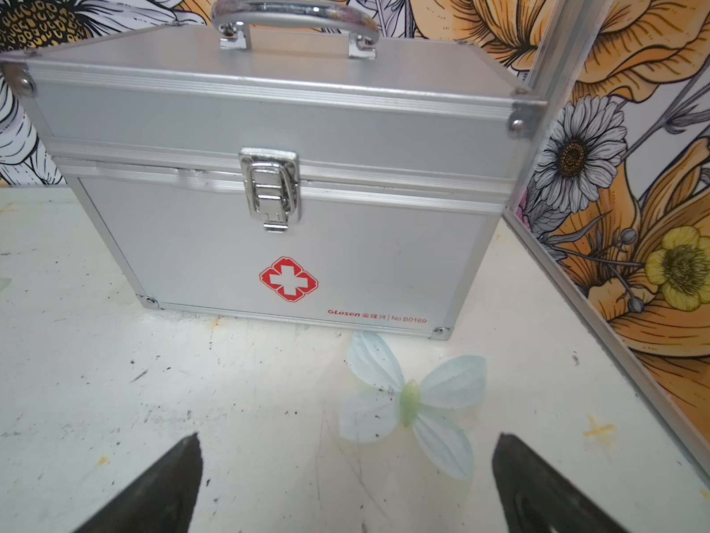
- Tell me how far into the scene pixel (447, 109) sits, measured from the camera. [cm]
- about 13.7 centimeters
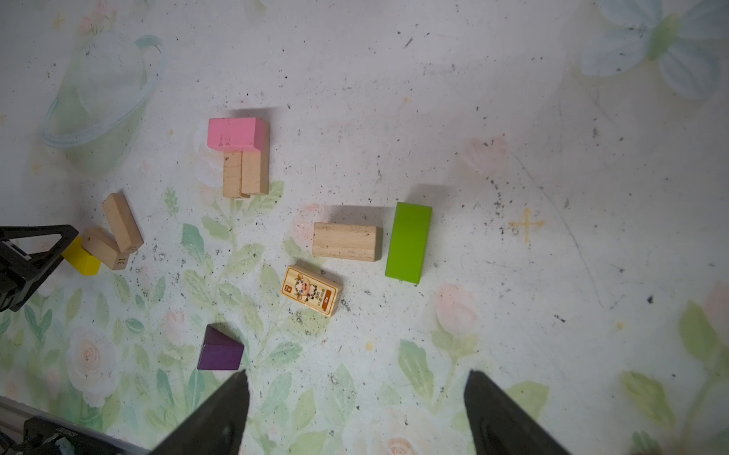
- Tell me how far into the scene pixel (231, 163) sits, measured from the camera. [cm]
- about 28.2 centimeters
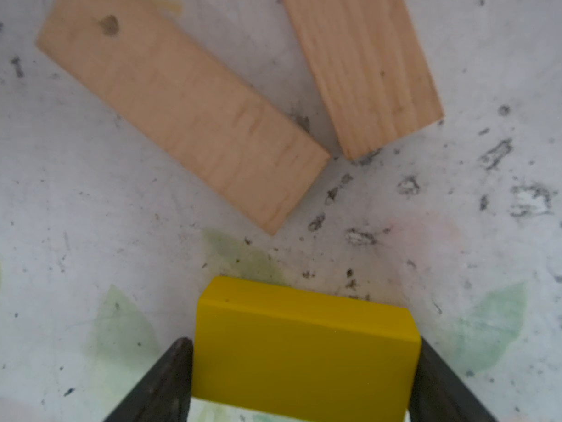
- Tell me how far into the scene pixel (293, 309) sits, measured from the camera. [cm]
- about 8.9 centimeters
